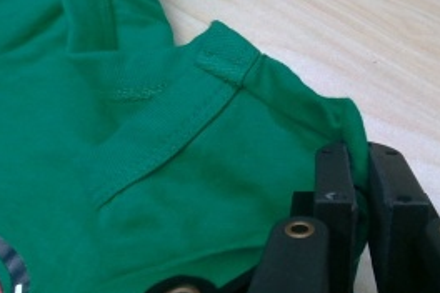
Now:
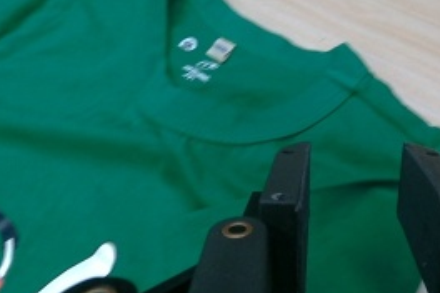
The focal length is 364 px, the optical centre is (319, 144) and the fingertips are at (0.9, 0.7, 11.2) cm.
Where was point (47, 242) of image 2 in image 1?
[58, 292]
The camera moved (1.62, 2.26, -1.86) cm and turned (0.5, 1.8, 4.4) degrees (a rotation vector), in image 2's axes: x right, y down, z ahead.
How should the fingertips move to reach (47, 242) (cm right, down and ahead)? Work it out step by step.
Same point in image 1: (58, 292)
Lens distortion: small
Without the rotation = (58, 292) rotated by (-0.5, -1.8, -4.4) degrees = (52, 320)
Disparity in y = 320 - 242 = 78 px
Pixels from centre = 320 - 144 = 176 px
Depth = (focal length × move down - pixels from centre × move ahead) / disparity = (364 × 2.26 - 176 × (-1.86)) / 78 = (822.64 - (-327.36)) / 78 = 1150 / 78 = 14.7 cm
Right of the camera = (x - centre x) × depth / focal length = (47 - 319) × 14.7 / 364 = -11.0 cm
Down from the camera = (y - centre y) × depth / focal length = (242 - 144) × 14.7 / 364 = 4.0 cm
From the fingertips = (right, down, depth) - fingertips = (-11.0, 4.0, 14.7) - (0.9, 0.7, 11.2) = (-11.9, 3.3, 3.5) cm
Between the fingers? no
